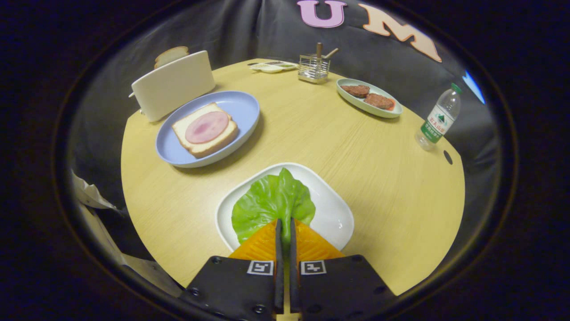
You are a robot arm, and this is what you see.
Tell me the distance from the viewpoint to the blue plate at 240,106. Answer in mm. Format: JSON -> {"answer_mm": 266}
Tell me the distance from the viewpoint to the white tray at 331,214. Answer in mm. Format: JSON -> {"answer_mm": 169}
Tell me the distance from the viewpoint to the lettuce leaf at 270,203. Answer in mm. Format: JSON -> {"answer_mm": 158}
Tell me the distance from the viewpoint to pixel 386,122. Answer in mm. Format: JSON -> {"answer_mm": 286}
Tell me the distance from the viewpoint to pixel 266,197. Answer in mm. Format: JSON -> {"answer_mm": 164}
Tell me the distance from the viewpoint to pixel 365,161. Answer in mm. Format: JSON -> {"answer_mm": 222}
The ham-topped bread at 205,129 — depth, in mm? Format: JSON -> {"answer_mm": 206}
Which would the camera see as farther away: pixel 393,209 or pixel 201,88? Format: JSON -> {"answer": "pixel 201,88"}
